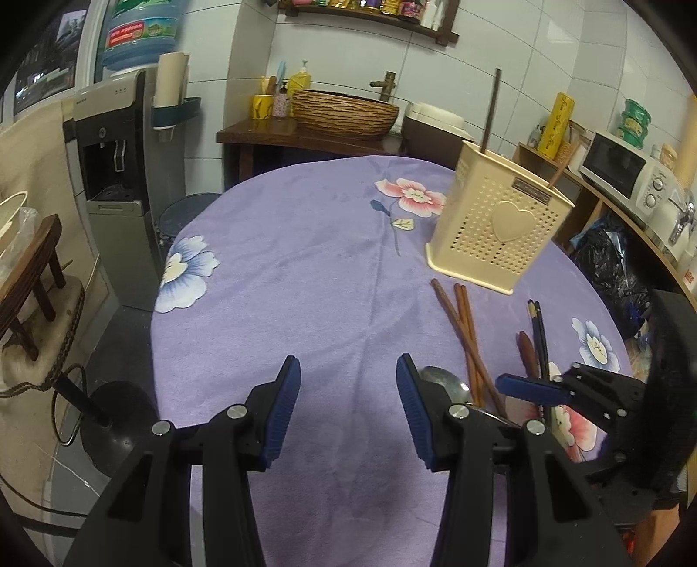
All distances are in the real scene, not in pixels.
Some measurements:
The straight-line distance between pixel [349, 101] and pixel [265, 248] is 643 mm.
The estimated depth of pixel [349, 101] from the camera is 647 mm.
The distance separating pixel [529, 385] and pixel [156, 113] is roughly 924 mm.
